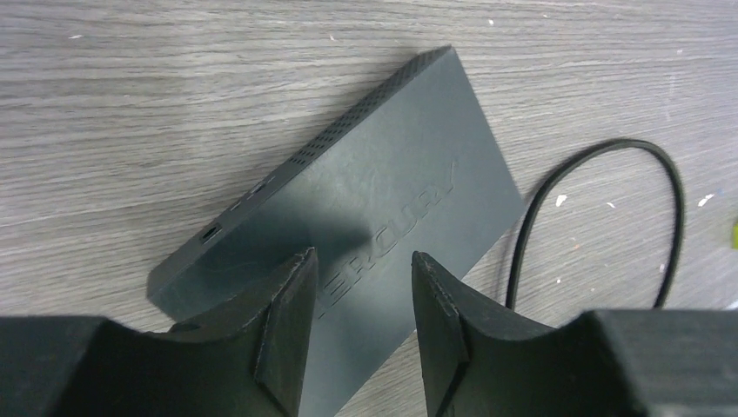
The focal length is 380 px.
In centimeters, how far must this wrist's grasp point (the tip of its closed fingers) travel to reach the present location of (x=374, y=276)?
2.1

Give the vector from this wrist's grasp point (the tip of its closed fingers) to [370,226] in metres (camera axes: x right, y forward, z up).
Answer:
(0.003, 0.011, 0.011)

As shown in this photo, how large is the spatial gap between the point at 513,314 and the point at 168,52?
14.3 centimetres

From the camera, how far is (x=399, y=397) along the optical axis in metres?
0.223

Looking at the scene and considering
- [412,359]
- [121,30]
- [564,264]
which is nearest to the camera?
[121,30]

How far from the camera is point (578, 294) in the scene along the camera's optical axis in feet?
0.973

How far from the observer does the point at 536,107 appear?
0.764 ft

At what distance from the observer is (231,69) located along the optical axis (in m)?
0.147

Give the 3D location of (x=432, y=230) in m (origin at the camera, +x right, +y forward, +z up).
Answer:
(0.030, 0.176, -0.009)

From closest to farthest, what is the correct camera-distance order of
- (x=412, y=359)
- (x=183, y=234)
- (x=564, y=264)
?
(x=183, y=234), (x=412, y=359), (x=564, y=264)

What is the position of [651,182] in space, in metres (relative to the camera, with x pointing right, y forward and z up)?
(0.242, 0.319, 0.024)

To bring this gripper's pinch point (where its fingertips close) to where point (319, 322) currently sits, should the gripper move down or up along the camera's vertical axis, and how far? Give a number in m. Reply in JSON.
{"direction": "down", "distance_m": 0.029}

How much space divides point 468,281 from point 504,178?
73mm

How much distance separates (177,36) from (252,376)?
0.126 meters

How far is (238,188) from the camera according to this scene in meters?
0.157

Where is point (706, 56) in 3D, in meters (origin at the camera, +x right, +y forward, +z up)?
(0.293, 0.323, 0.135)

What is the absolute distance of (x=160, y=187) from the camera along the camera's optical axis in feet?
0.468

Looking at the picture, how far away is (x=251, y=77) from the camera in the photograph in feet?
0.495

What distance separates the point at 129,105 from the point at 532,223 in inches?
8.82

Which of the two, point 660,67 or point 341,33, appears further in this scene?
point 660,67

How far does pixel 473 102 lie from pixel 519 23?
0.076 meters

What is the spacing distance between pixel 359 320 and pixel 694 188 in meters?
0.380

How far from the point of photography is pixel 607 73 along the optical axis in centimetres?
26.1

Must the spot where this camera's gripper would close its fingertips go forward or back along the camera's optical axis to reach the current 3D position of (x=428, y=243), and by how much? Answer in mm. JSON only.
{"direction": "forward", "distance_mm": 27}

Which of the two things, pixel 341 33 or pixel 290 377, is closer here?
pixel 290 377

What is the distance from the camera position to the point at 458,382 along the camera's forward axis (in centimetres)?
7.2
